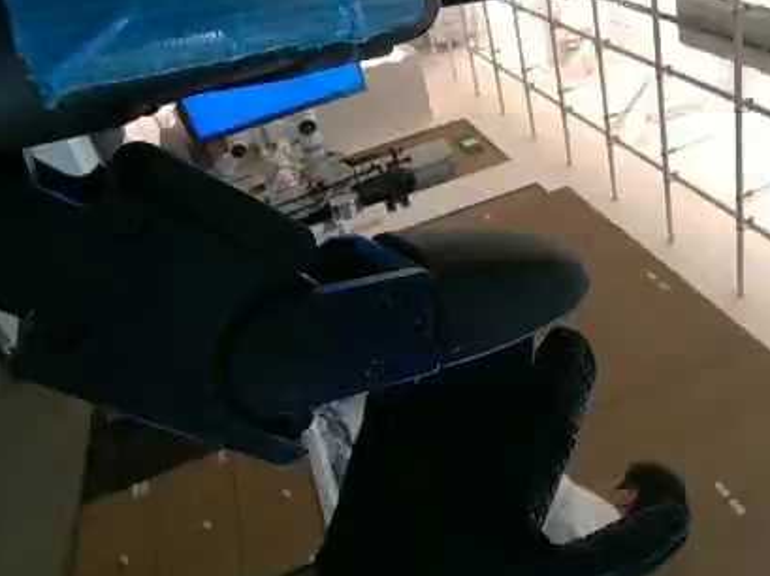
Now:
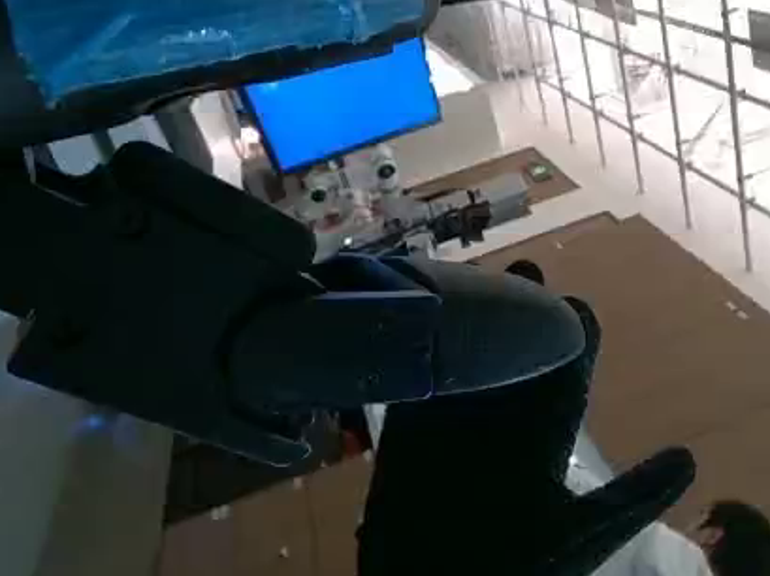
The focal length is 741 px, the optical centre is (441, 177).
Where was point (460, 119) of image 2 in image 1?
[388, 89]
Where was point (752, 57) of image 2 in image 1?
[678, 33]
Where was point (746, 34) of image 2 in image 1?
[673, 11]
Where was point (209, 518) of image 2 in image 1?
[129, 495]
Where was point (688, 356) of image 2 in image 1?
[610, 325]
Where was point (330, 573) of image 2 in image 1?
[253, 545]
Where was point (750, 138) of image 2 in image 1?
[674, 113]
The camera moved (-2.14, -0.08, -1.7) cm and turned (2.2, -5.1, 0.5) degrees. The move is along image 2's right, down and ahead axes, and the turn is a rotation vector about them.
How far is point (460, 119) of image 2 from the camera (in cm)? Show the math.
Match in image 1: (388, 89)
Lens distortion: small
With the camera's turn undone = (388, 89) rotated by (-2.2, 5.1, -0.5) degrees = (453, 118)
Shift in x = 453 - 460 = -7 px, too small to triangulate
Depth by eye: about 479.5 cm
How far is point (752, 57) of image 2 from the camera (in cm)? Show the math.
Match in image 1: (678, 33)
Lens distortion: small
With the camera's turn undone = (678, 33) rotated by (-2.2, 5.1, -0.5) degrees = (750, 56)
Shift in x = 750 - 752 = -2 px, too small to triangulate
Depth by eye: about 333.5 cm
